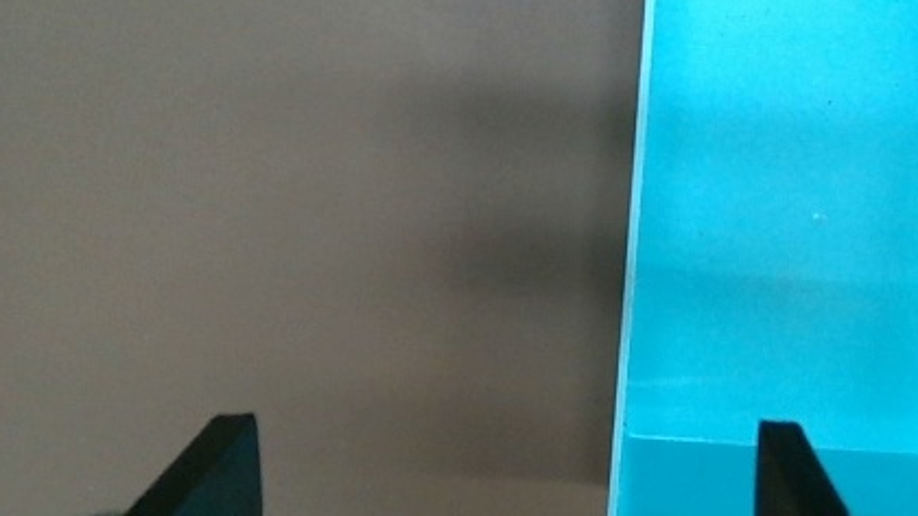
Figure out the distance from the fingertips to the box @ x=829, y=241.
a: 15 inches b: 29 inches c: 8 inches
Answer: a
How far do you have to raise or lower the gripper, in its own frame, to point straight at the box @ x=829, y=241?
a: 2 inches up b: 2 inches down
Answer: b
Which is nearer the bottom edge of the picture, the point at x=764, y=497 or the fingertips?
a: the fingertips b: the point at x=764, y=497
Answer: b
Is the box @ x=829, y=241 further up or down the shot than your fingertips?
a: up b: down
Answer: a
